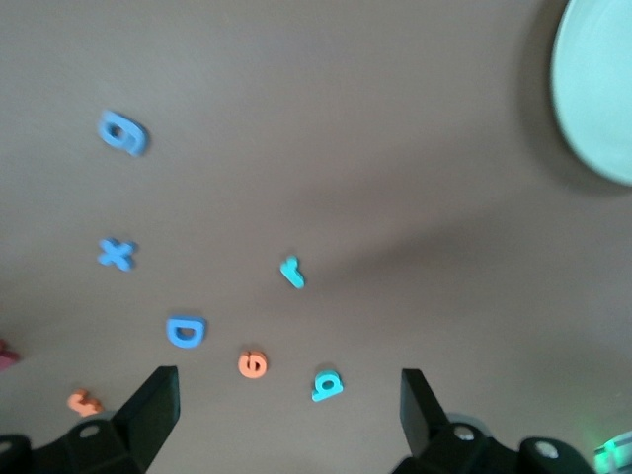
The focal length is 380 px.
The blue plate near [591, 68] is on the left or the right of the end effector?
right
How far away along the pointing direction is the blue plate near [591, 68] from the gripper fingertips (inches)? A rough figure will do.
6
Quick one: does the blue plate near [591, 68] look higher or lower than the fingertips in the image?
higher
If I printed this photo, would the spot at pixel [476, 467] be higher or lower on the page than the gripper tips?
lower
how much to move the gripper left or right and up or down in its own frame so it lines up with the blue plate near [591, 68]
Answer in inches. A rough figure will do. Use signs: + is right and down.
[9, -7]
